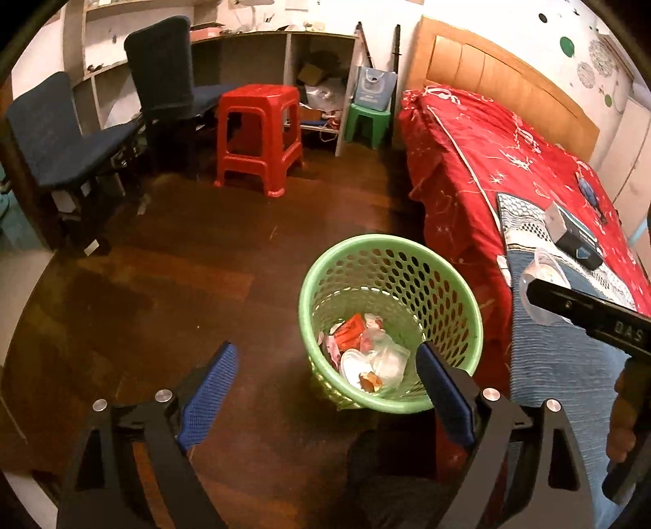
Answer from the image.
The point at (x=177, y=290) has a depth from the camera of 73.9 cm.
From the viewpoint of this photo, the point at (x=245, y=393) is 59.2 cm away.
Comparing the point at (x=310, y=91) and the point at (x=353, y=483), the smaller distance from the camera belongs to the point at (x=353, y=483).
